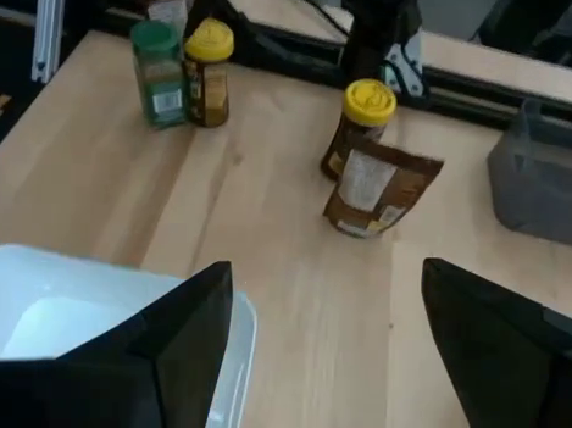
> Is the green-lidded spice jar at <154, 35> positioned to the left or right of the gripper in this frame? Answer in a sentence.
In this image, the green-lidded spice jar at <154, 35> sits on the gripper's left.
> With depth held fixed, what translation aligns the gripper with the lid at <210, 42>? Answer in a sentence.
Getting the TCP in line with the lid at <210, 42> takes 8.5 centimeters to the left and 7.3 centimeters up.
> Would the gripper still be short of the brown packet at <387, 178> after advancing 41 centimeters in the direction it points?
No.
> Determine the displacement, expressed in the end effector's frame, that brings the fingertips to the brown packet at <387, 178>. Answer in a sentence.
Move 7.1 centimeters to the right, 3.7 centimeters down and 22.6 centimeters forward.
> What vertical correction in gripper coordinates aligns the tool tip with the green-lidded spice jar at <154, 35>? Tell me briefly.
It's 7.8 centimeters up.
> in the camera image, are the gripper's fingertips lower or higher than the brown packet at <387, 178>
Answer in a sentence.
In the camera image, the gripper's fingertips appear lower than the brown packet at <387, 178>.
